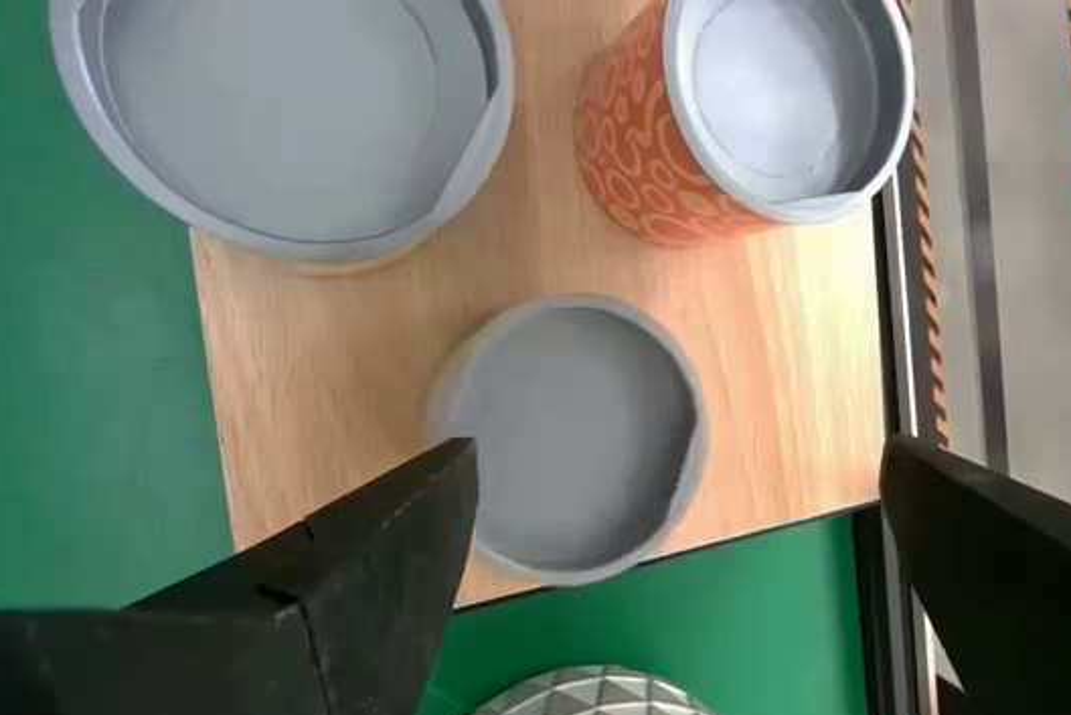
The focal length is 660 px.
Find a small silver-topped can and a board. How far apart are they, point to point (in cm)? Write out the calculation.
Small silver-topped can: at (578, 456), depth ≈ 15.2 cm
Board: at (802, 406), depth ≈ 21.1 cm
Offset in the image plane ≈ 6.7 cm
Depth offset = 21.1 - 15.2 = 5.9 cm
Distance = √(offset in the image plane² + depth offset²) = √(6.7² + 5.9²) = 8.9 cm
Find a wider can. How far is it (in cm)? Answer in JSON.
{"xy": [294, 112], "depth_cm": 10.4}
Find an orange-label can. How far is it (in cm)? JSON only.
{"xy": [744, 112], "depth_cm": 13.6}
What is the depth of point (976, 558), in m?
0.083
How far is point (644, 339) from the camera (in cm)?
15.1
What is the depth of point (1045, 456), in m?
1.656
